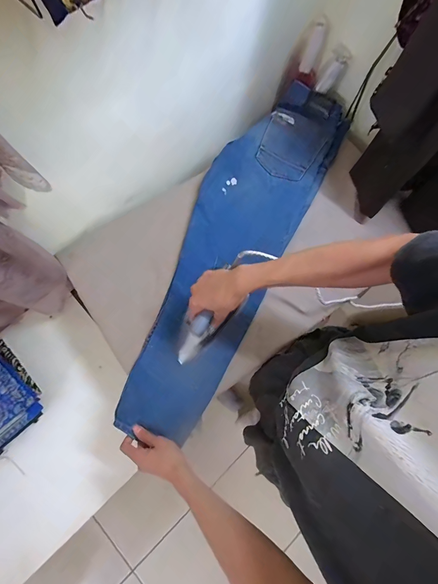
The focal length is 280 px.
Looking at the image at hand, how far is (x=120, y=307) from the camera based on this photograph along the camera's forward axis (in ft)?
2.347

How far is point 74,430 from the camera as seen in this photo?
0.713 m

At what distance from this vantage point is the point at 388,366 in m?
0.342

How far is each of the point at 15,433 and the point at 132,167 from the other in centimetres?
66.9

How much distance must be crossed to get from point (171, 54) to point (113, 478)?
3.107 feet

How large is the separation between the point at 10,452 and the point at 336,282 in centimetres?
80.7

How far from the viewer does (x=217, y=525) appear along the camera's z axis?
0.408 m

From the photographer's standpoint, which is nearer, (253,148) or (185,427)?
(185,427)

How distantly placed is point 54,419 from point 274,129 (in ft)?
3.040

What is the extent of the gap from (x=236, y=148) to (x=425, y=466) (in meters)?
0.729

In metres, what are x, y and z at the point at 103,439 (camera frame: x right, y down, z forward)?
(-0.297, 0.380, 0.729)

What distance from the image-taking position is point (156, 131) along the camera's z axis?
0.667 metres

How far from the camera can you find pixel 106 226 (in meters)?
0.722

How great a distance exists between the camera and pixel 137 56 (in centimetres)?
53.9

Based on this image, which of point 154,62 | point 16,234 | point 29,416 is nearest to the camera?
point 16,234

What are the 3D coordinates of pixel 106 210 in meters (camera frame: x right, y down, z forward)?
(-0.283, -0.204, 0.711)

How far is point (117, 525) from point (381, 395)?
154.6 cm

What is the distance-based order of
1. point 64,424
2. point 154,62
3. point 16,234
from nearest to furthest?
point 16,234 < point 154,62 < point 64,424

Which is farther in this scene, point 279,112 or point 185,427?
point 279,112

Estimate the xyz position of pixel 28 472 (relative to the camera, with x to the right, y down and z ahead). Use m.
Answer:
(-0.446, 0.422, 0.663)

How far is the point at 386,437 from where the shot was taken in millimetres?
256

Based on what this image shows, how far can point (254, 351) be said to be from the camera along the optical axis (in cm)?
61.5
